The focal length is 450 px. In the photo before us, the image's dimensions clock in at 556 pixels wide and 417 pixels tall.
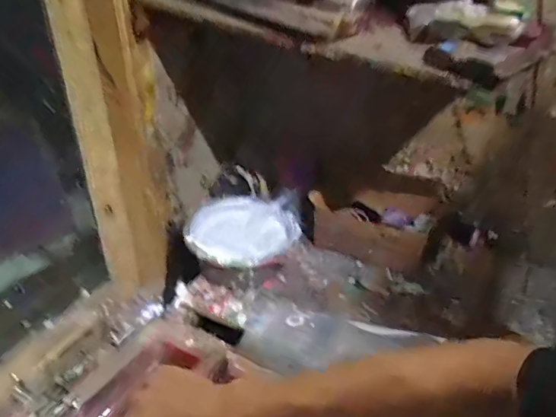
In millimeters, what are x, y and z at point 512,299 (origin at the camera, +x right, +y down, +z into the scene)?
(389, 151, 747)

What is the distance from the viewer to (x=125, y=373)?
57.6 centimetres

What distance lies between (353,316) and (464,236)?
229mm

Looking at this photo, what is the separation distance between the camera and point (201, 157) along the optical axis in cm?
90.4

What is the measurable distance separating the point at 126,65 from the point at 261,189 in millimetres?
346

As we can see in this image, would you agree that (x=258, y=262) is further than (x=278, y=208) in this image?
No

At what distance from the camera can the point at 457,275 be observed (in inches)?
29.24

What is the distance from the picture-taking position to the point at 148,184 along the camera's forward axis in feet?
2.794

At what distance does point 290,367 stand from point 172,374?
207 mm

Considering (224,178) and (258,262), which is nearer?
(258,262)

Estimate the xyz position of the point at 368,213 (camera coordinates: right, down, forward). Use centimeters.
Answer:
(17.8, 1.0, 88.3)

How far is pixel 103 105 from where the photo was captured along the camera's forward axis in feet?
2.490

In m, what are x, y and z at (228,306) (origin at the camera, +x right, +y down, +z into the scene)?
(-0.082, 0.162, 0.745)

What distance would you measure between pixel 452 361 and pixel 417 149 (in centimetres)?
54.2

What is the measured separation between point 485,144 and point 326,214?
313 mm

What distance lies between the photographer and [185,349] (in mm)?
607

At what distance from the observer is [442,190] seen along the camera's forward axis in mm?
853

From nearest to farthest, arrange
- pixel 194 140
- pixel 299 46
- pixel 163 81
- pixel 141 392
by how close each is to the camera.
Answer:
pixel 141 392
pixel 299 46
pixel 163 81
pixel 194 140

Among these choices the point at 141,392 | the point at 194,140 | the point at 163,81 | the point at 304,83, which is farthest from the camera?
the point at 194,140

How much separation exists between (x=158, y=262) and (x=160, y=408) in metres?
0.528

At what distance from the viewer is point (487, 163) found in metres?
0.855

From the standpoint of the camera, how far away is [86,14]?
2.271 feet

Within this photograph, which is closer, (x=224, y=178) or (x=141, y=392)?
(x=141, y=392)
